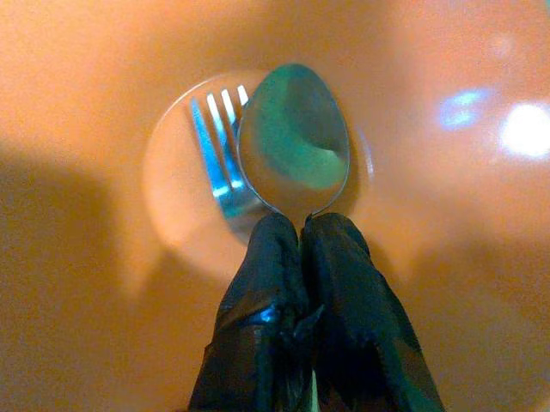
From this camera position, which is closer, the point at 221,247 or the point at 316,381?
the point at 316,381

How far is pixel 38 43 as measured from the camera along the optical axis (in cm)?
10.8

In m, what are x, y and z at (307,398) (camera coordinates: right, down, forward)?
(0.006, 0.037, 0.066)

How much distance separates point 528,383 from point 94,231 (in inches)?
4.99

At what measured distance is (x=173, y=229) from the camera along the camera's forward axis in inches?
4.65

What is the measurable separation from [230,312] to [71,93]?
0.303 feet

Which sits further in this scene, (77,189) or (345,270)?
(77,189)

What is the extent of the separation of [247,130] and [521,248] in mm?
89

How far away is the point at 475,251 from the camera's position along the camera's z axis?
106 mm

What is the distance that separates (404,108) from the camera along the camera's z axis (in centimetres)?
12.1

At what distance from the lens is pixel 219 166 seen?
11.8 centimetres

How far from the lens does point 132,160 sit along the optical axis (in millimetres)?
119

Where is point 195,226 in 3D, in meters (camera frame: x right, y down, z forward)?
(-0.027, 0.008, 0.118)

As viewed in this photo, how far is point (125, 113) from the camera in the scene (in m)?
0.118

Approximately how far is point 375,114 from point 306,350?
3.49 inches

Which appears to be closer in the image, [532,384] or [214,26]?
[532,384]

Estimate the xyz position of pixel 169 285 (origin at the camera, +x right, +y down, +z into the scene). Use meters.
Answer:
(-0.034, 0.027, 0.112)

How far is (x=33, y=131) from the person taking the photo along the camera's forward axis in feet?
0.352

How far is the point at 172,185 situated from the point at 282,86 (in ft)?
0.166

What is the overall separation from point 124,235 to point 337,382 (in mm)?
81

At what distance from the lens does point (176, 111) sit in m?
0.124
